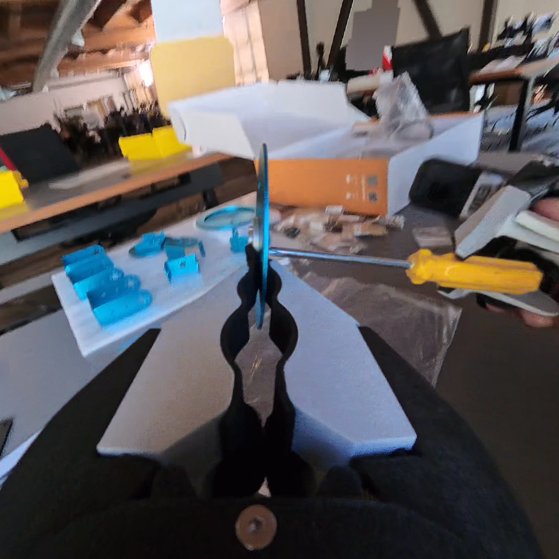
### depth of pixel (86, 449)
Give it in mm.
Around 60 mm.

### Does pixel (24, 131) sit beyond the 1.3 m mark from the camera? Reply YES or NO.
YES

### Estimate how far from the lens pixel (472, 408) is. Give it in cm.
22.7 cm, roughly.

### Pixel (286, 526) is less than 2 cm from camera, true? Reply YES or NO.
NO

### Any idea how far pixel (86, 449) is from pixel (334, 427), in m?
Estimated: 0.049 m.

